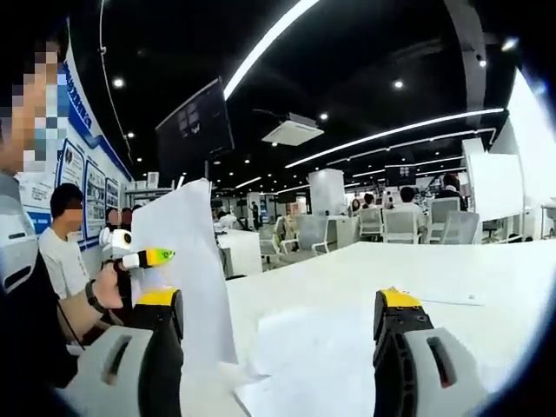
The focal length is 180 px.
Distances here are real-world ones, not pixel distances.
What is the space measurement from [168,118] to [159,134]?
12.9 centimetres

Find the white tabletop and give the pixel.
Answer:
(486, 278)

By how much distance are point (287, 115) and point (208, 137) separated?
8.750ft

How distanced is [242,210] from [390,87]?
15.648 ft

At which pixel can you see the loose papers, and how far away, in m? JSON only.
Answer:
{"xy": [304, 356], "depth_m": 0.229}

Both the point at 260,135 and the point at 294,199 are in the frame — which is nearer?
the point at 260,135

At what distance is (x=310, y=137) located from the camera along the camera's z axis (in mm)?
3547

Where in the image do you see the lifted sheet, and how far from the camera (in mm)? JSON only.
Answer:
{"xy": [187, 269], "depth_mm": 250}

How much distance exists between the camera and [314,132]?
130.69 inches

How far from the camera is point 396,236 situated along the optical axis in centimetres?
194.1

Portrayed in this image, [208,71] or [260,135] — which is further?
[260,135]

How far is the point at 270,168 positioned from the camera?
5355mm

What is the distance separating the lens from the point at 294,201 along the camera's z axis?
546.2 cm

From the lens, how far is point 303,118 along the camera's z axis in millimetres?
3074

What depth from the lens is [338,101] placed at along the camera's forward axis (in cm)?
271.6

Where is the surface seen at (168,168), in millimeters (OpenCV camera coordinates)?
(-625, -247, 892)

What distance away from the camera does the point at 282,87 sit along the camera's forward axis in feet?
7.80

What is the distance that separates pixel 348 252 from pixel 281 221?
1.91 metres

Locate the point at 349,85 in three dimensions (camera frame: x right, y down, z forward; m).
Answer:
(1.139, -2.011, 2.257)

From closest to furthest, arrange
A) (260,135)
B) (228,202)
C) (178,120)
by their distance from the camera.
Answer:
(178,120), (260,135), (228,202)
